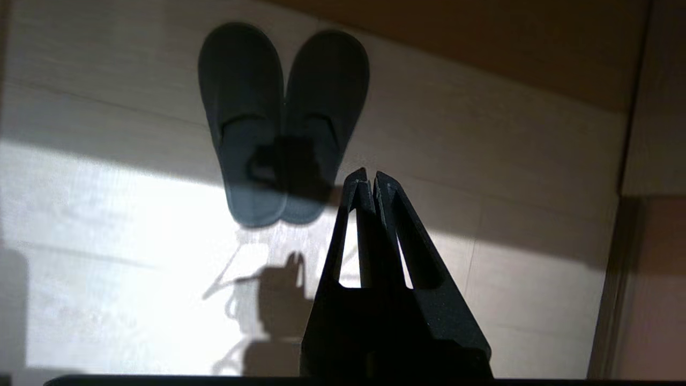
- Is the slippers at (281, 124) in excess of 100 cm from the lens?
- No.
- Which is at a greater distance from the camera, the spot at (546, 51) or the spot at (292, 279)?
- Of the spot at (546, 51) and the spot at (292, 279), the camera is farther from the spot at (546, 51).
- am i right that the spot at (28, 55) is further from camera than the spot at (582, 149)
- No.
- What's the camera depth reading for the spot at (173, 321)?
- From the viewpoint of this photo, the spot at (173, 321) is 45.0 cm away.
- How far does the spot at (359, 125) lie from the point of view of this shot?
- The spot at (359, 125) is at a depth of 49.8 cm.
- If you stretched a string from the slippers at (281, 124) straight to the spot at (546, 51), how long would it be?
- Taking depth into account, the slippers at (281, 124) and the spot at (546, 51) are 45.1 cm apart.
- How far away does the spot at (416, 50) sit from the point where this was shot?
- The depth of the spot at (416, 50) is 51.8 cm.
